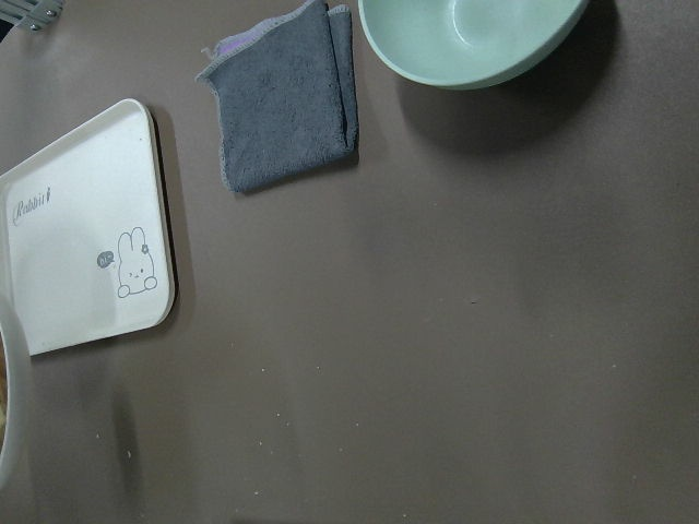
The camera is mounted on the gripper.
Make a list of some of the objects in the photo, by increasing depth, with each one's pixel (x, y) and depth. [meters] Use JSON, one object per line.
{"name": "light green bowl", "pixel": [446, 44], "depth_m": 0.317}
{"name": "gray cloth", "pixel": [283, 87], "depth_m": 0.389}
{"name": "white rectangular tray", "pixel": [85, 247], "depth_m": 0.533}

